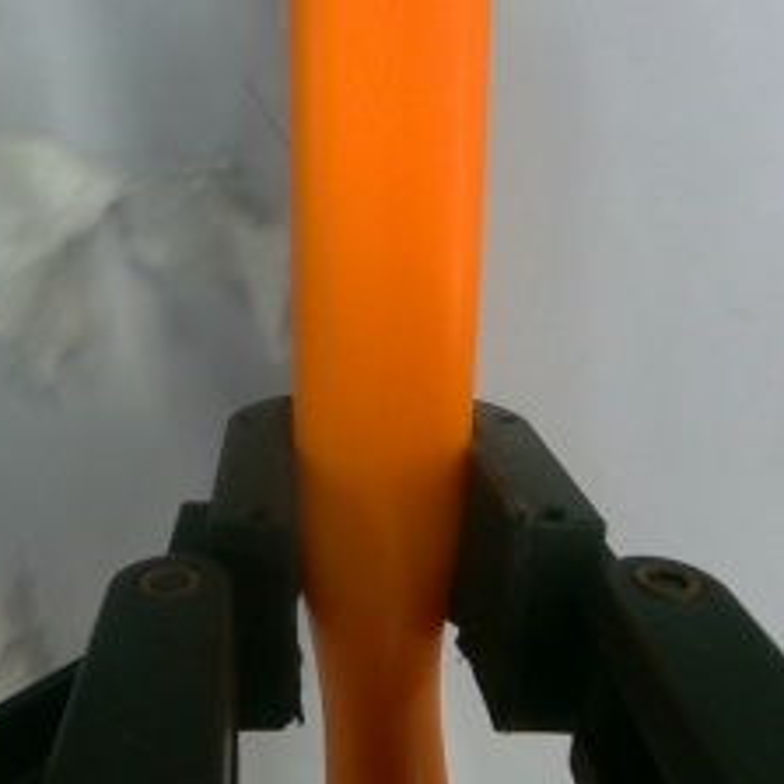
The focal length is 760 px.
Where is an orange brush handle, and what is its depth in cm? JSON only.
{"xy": [390, 54], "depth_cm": 7.8}
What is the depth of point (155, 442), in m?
0.151
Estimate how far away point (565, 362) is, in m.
0.168
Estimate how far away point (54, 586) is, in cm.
14.8
